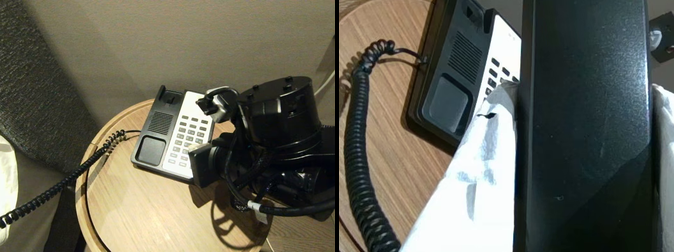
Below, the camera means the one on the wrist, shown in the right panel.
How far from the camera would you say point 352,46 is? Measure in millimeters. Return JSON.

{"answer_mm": 437}

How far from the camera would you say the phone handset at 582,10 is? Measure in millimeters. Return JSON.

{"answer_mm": 108}

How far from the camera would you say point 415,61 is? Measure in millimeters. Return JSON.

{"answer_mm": 485}

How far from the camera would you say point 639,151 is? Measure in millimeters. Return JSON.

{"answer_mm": 99}

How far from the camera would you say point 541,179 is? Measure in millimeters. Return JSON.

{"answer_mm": 98}

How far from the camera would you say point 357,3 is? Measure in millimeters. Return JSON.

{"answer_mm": 466}

